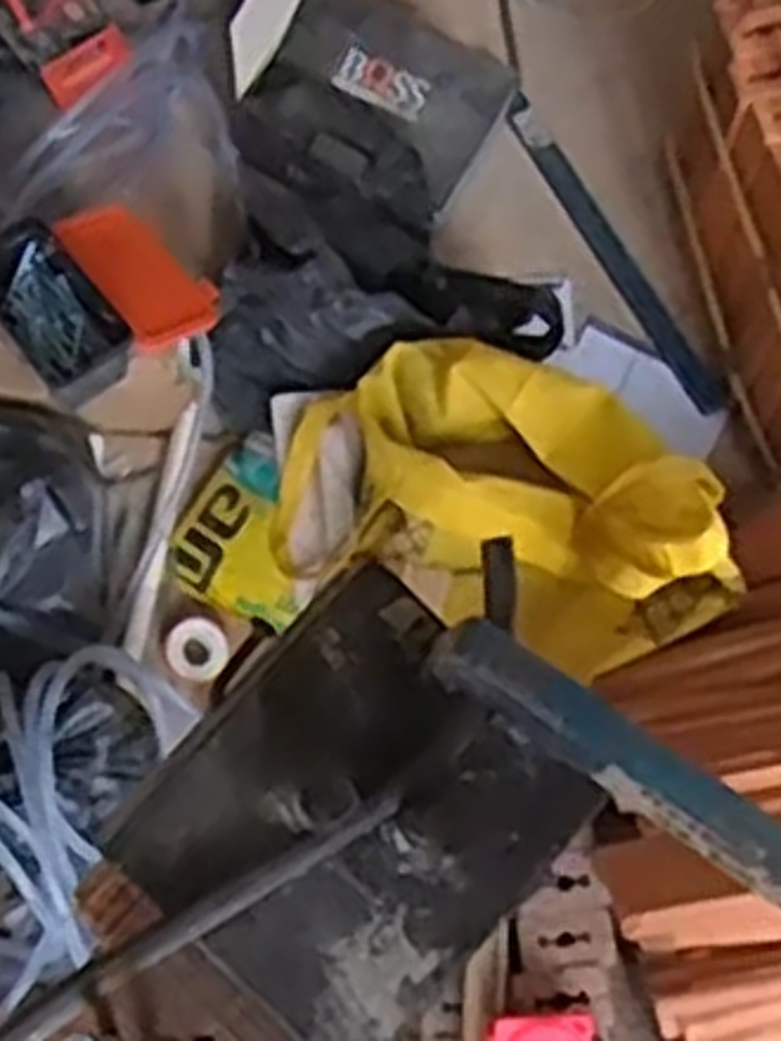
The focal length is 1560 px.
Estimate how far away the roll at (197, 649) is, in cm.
130.9
